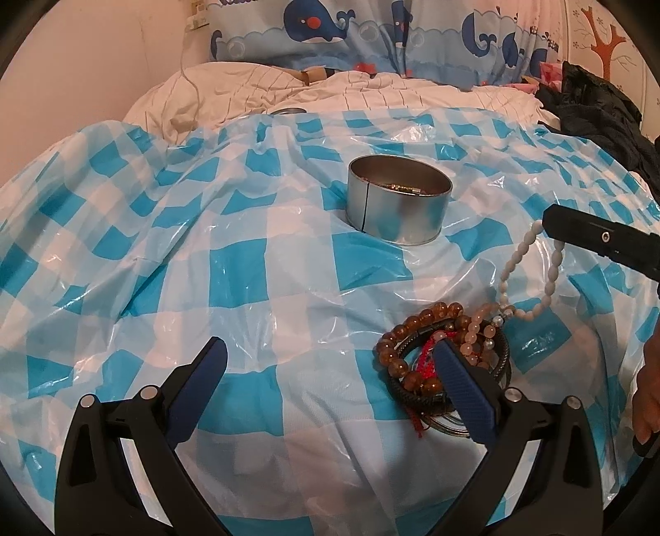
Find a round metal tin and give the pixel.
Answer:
(398, 205)

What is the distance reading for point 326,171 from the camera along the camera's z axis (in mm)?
300

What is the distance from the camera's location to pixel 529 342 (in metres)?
0.14

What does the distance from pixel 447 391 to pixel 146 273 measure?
249 millimetres

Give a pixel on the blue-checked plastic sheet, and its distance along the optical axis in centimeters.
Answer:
[231,288], 19.7 centimeters

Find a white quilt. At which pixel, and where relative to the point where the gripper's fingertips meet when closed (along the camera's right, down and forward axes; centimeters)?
[330, 93], offset (0.9, -57.5, 52.2)

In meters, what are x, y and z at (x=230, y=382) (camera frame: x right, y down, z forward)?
(-0.065, 0.076, 0.150)

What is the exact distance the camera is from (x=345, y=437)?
111 mm

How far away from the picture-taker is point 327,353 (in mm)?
161

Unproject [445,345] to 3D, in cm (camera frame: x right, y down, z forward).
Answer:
(5.2, 3.4, 10.0)

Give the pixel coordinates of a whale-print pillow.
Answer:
(371, 37)

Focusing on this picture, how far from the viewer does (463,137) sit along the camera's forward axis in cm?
40.0

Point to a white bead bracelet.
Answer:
(532, 271)

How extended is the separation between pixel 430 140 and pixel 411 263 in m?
0.30

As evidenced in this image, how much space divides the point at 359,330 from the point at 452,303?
74 mm

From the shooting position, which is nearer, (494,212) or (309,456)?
(309,456)

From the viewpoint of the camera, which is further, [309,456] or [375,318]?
[375,318]

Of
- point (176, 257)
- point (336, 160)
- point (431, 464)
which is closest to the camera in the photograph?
point (431, 464)

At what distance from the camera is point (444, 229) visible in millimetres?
231

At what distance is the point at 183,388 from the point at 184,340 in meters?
0.12

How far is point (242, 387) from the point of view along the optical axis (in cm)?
14.6

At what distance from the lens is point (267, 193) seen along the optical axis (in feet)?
0.96
